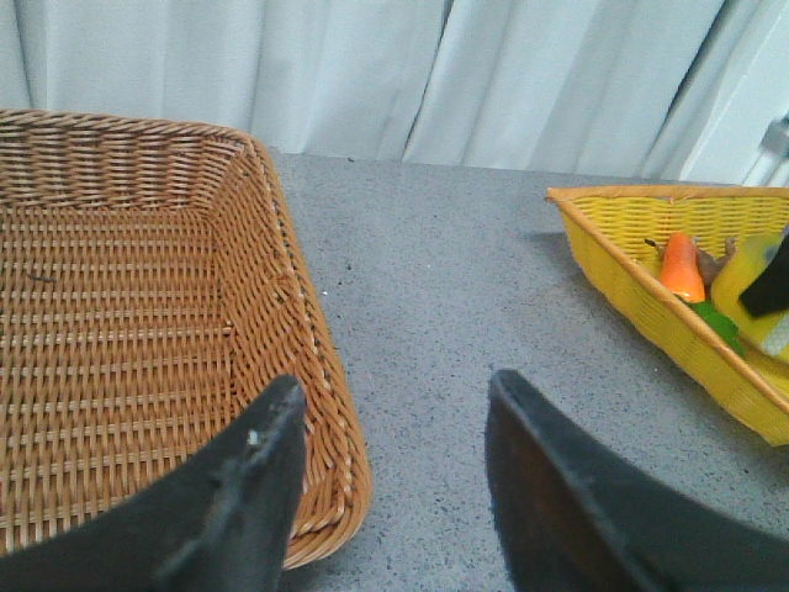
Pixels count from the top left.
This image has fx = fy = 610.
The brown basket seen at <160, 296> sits 30cm from the gripper's fingertips.
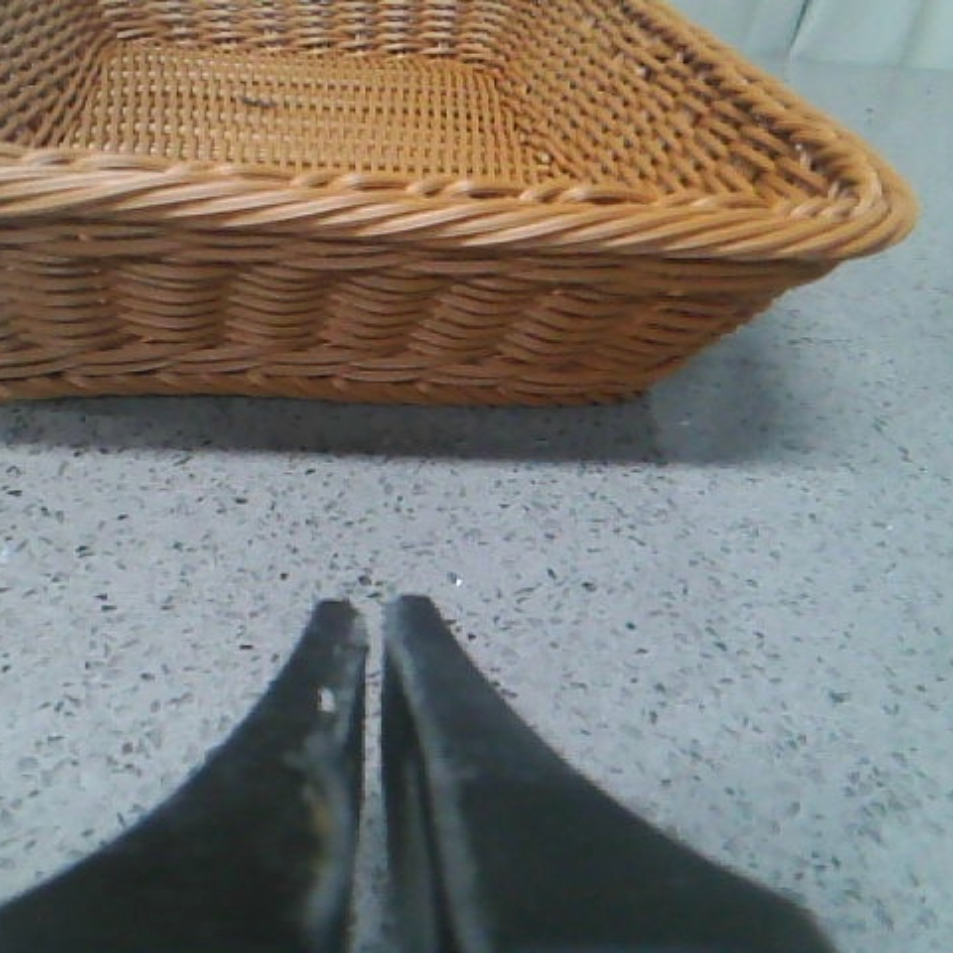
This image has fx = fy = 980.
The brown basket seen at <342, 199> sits 9cm from the gripper's fingertips.
